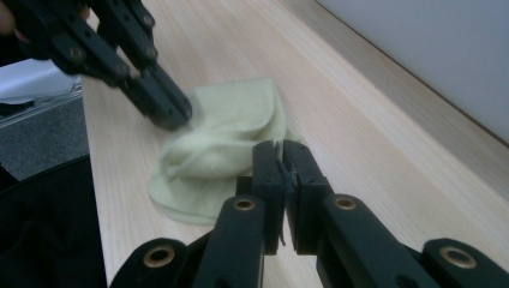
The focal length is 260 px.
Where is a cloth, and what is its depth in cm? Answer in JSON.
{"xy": [234, 131], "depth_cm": 15.6}
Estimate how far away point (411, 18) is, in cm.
17.7
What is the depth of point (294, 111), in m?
0.20
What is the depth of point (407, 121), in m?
0.18
